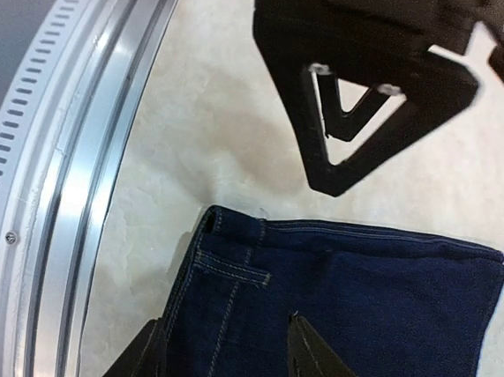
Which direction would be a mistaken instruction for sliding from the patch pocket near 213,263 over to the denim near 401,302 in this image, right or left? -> Left.
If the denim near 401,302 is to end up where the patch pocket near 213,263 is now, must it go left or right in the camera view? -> Left.
